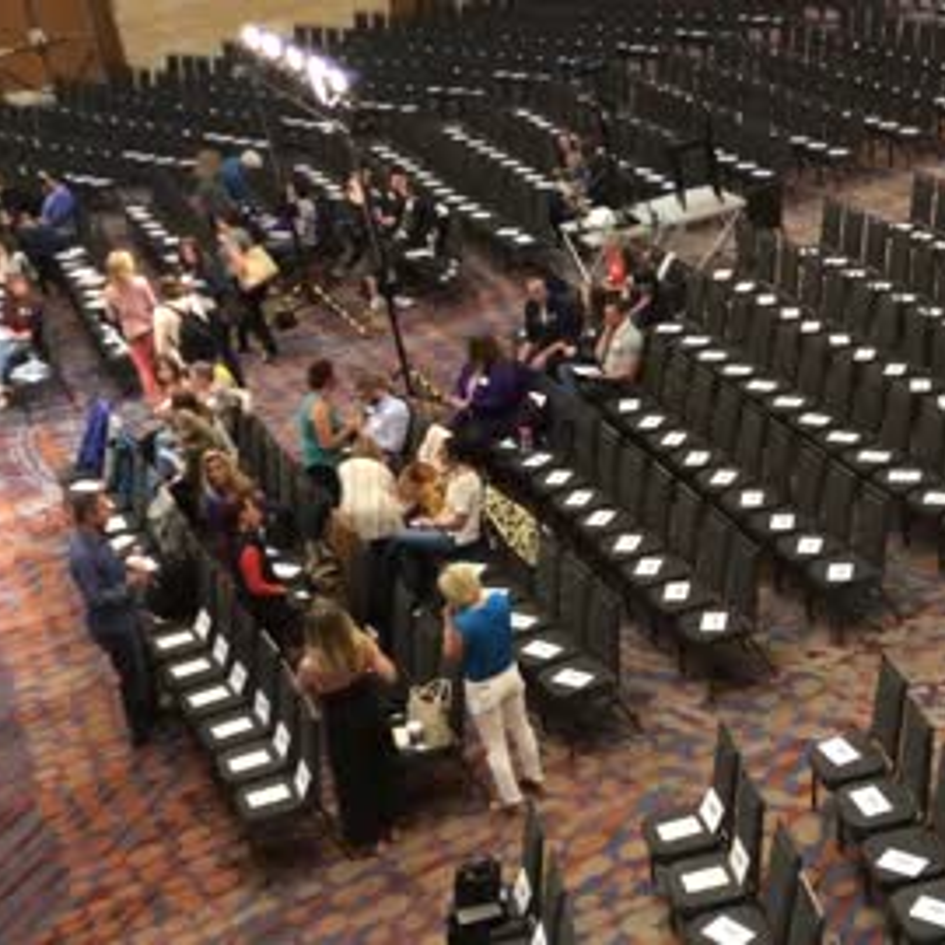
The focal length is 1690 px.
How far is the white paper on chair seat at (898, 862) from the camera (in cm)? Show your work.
Opposite edges: (879, 854), (927, 869)
Physical size ≈ 22.1 cm
Apparent size = √((927 - 879)² + (869 - 854)²) = 50 px
Distance from the camera = focal length · physical size / apparent size = 1690 · 22.1 / 50 = 747.0 cm
